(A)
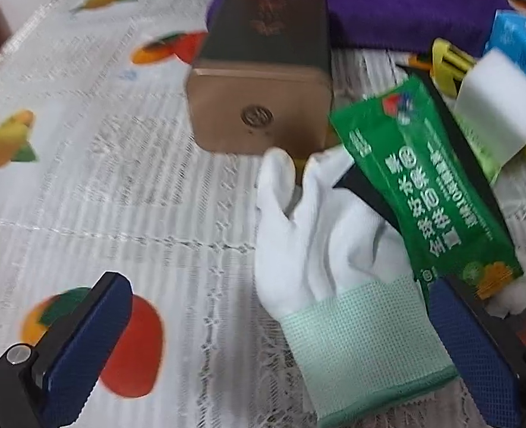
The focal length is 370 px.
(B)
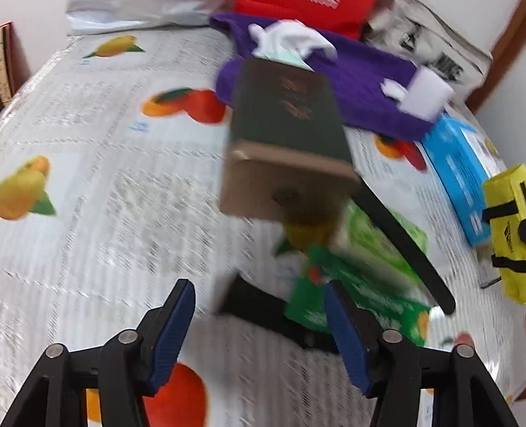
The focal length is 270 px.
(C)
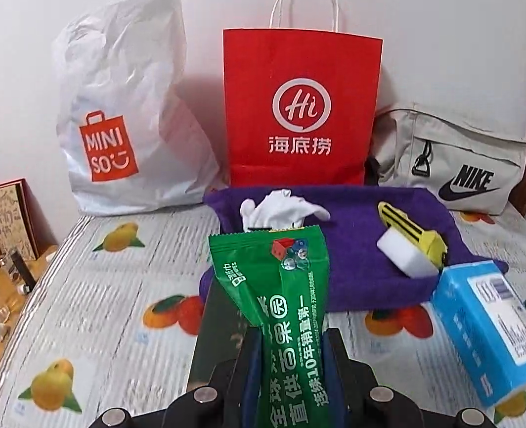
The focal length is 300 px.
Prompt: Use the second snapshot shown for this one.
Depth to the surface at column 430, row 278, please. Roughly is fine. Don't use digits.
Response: Sixteen centimetres.

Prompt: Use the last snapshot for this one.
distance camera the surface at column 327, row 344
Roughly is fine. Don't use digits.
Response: Ten centimetres.

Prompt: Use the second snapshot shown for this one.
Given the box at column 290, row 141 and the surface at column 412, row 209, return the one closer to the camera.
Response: The box at column 290, row 141.

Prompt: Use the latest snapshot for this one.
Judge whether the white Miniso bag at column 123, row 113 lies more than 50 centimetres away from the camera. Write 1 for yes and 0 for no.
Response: 0

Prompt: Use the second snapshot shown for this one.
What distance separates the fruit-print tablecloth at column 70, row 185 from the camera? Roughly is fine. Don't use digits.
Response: Sixteen centimetres.

